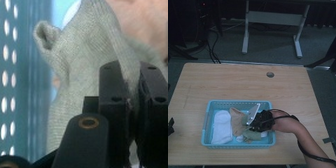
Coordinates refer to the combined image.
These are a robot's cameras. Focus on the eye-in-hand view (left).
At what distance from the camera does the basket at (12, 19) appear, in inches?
6.3 inches.
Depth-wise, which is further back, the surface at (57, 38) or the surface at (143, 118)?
The surface at (57, 38).
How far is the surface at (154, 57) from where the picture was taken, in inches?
5.7 inches.
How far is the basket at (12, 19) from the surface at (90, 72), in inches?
2.5 inches.
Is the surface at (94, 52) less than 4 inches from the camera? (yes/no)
No.
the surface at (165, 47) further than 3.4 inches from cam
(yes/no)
Yes.
